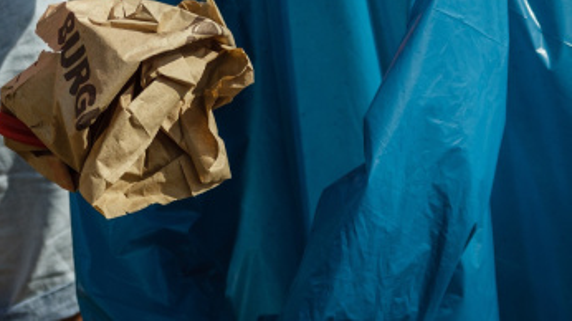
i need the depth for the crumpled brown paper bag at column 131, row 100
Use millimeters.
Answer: It's about 1022 millimeters away.
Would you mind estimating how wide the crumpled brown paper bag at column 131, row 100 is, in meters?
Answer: Probably around 0.170 meters.
